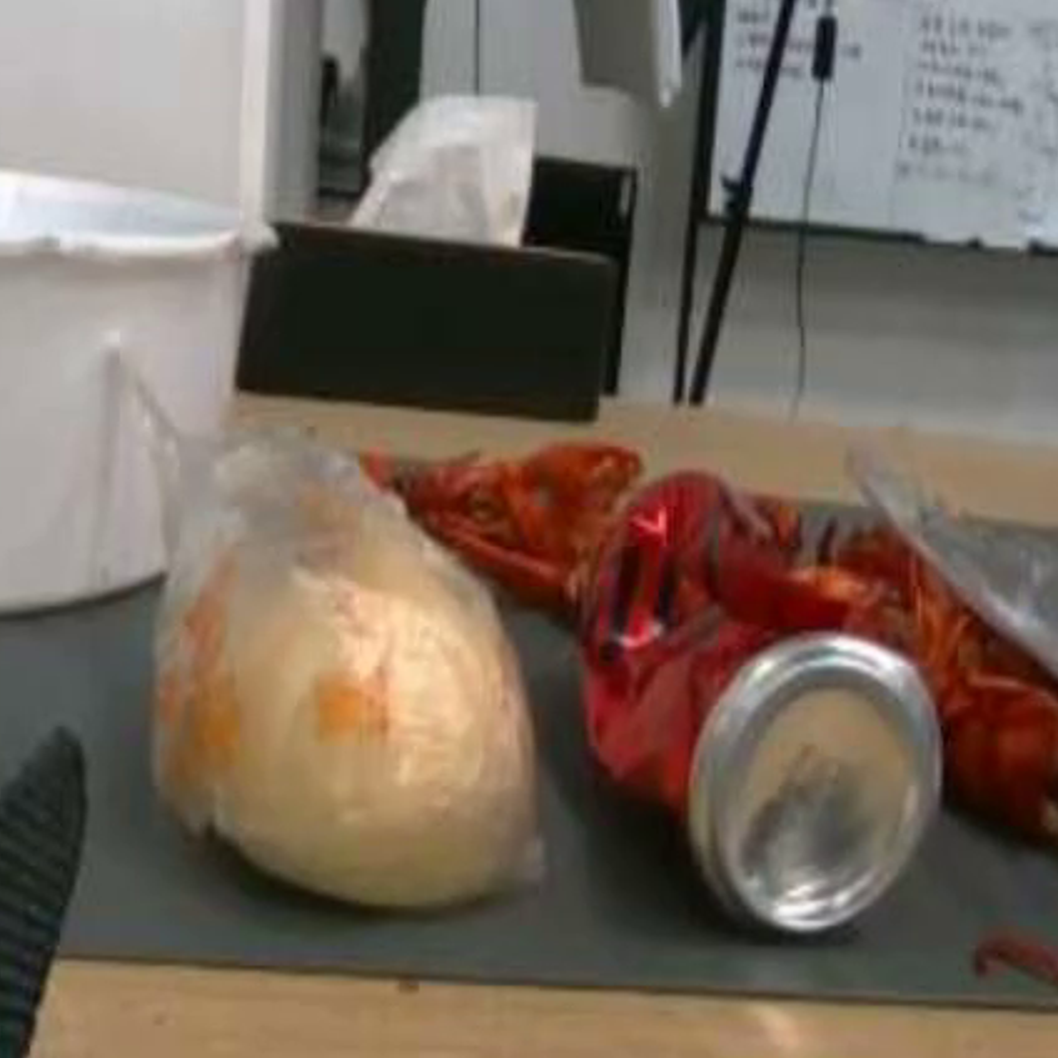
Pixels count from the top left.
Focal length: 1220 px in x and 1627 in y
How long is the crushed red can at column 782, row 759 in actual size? 113 mm
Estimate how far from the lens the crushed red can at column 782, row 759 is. 242 mm
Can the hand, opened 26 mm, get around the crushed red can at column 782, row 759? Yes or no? no
